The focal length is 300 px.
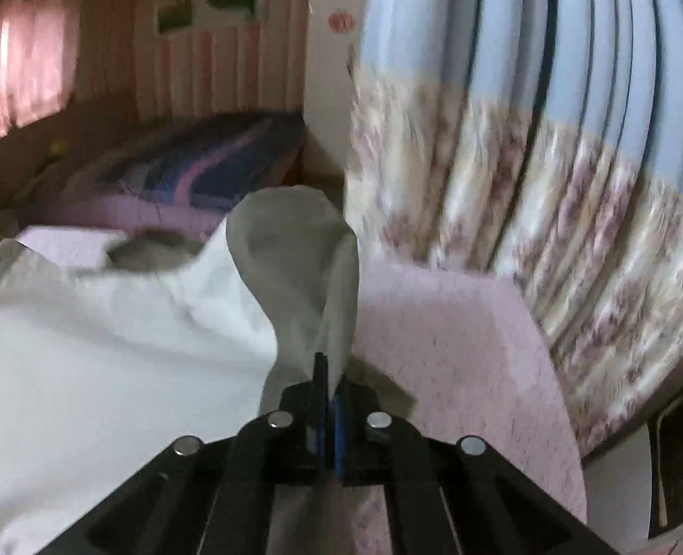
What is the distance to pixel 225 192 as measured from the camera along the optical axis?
3.792ft

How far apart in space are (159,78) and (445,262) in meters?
3.706

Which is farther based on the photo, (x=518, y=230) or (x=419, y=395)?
(x=518, y=230)

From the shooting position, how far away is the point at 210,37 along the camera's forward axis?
2.161 meters

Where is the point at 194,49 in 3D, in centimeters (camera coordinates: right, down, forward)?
(-151.6, -242.7, 222.7)

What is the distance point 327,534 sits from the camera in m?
0.148

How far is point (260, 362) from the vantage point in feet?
0.775

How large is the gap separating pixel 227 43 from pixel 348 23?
54.48 inches

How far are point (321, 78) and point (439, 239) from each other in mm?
2240

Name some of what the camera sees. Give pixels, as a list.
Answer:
- hump (298,243)

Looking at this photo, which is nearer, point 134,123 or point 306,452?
point 306,452

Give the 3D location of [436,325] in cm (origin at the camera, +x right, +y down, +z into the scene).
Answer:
(10.5, 5.3, 31.9)

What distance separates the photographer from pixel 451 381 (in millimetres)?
263

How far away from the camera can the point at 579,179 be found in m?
0.302

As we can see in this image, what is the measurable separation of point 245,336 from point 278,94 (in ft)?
10.131

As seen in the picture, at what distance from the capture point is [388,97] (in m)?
0.322

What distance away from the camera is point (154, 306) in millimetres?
249
